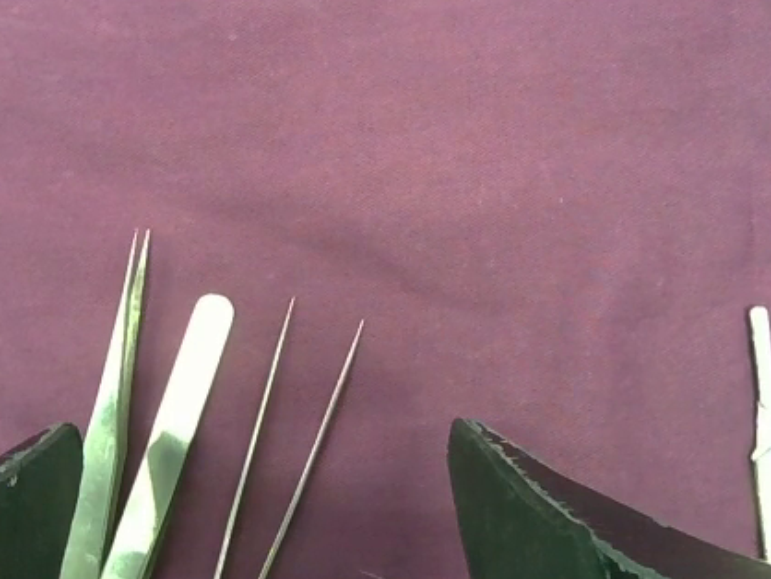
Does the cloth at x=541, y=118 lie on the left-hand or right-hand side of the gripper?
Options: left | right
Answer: right
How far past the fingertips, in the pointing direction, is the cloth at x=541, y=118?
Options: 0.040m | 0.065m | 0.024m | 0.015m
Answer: 0.065m
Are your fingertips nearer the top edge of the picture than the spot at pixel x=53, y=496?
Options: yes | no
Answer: yes
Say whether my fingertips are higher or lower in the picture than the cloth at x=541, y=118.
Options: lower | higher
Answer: lower
